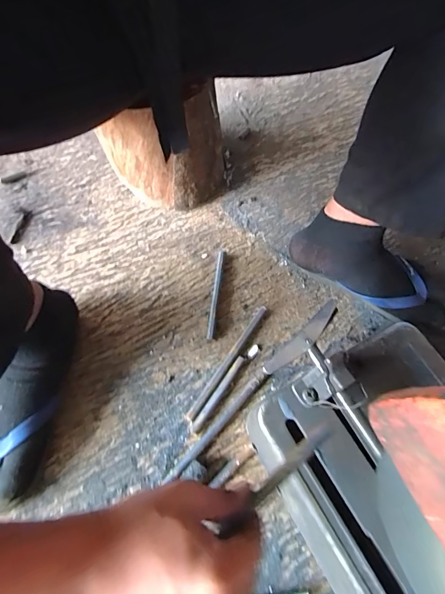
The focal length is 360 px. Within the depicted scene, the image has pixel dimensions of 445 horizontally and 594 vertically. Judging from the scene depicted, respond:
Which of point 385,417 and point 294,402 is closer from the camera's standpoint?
point 385,417

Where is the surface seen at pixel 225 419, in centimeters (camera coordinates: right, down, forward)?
(0.3, 16.2, 47.2)

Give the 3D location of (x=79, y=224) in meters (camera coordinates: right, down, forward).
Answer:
(-0.241, -0.121, 0.601)

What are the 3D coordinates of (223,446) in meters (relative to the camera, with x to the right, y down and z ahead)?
(0.001, 0.192, 0.460)

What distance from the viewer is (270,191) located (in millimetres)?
656

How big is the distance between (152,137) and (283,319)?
12.59 inches

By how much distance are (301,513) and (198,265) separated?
0.36 metres

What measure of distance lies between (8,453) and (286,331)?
382mm

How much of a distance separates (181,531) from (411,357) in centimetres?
37.5

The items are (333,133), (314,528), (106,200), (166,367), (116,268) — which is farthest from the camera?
(333,133)

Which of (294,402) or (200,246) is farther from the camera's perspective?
(200,246)

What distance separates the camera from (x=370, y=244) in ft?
1.62

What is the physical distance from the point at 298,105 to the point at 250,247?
1.275 feet

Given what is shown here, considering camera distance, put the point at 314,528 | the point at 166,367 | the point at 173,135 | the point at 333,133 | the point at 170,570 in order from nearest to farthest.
the point at 170,570 → the point at 314,528 → the point at 173,135 → the point at 166,367 → the point at 333,133

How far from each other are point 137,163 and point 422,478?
512mm

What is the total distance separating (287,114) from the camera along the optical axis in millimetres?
752

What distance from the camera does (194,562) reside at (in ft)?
0.64

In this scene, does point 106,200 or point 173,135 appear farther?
point 106,200

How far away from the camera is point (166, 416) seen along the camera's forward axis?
18.48 inches

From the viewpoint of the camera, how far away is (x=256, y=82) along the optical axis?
793 mm

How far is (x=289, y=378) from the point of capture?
510 mm

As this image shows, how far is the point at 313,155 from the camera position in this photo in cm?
70.8

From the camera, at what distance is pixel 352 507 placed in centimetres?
38.2
